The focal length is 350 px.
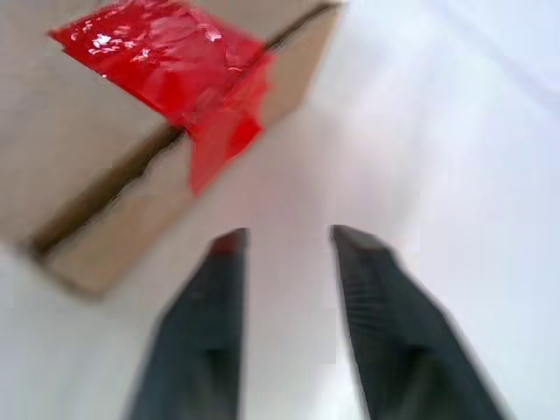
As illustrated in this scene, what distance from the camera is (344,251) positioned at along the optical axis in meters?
0.087

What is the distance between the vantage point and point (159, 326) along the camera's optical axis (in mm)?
63

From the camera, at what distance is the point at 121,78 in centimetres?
11.2

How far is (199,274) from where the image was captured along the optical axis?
7.3 cm

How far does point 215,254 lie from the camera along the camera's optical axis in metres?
0.079

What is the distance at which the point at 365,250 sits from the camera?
77 mm

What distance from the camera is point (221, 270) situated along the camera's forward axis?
0.073 metres

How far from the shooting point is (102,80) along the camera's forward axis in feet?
0.366

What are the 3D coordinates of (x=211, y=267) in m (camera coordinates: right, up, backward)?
(-0.013, -0.012, -0.075)

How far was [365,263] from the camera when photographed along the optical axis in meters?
0.074
